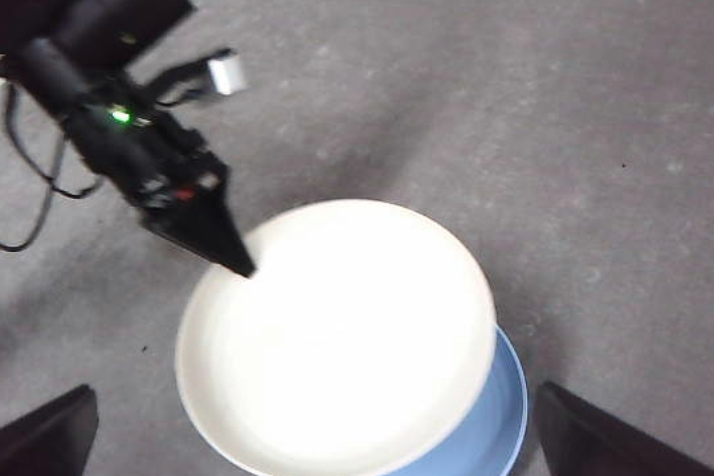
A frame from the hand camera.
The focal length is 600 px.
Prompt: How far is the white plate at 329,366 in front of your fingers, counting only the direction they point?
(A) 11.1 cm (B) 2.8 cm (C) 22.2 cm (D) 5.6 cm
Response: (C)

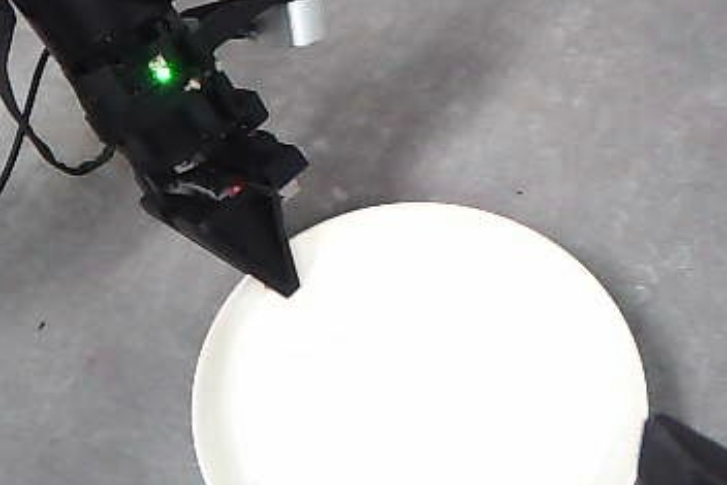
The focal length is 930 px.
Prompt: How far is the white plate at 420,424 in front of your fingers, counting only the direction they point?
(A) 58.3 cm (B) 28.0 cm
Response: (B)

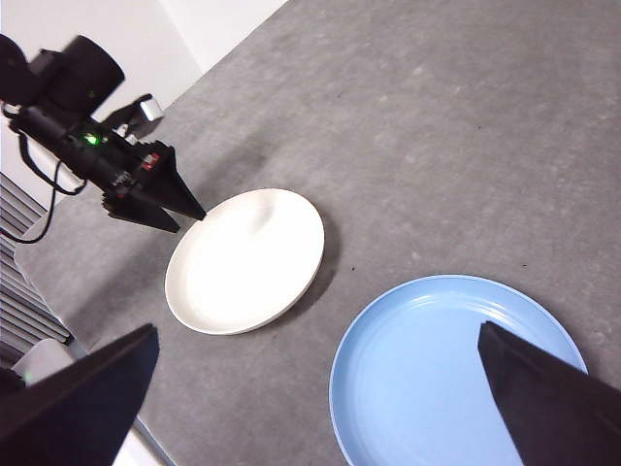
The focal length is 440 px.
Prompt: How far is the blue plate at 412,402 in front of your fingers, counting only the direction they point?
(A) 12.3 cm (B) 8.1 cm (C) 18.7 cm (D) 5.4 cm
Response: (C)

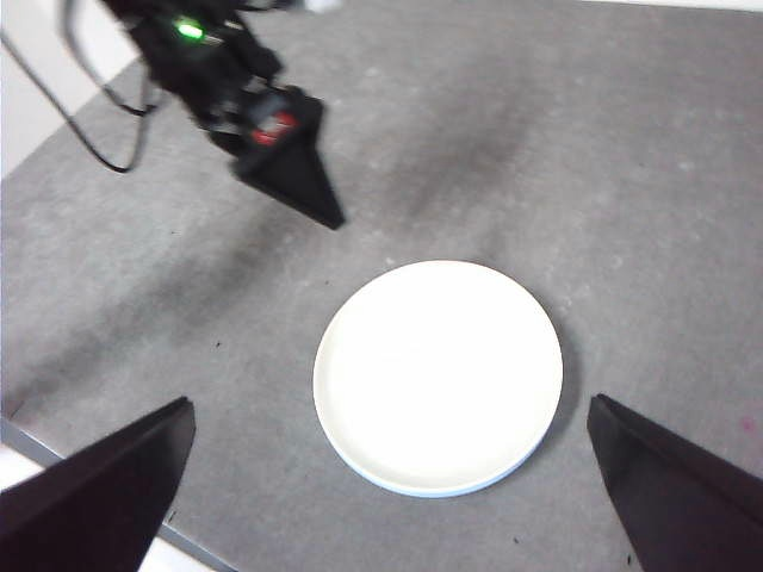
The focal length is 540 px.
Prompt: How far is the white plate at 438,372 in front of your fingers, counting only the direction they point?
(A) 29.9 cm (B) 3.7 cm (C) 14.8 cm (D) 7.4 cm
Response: (A)

